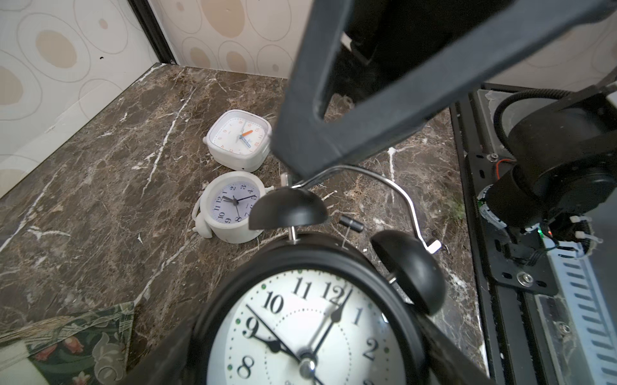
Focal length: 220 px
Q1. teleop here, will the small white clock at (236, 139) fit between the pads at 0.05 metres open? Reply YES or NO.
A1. NO

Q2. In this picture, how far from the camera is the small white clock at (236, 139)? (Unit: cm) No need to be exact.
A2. 35 centimetres

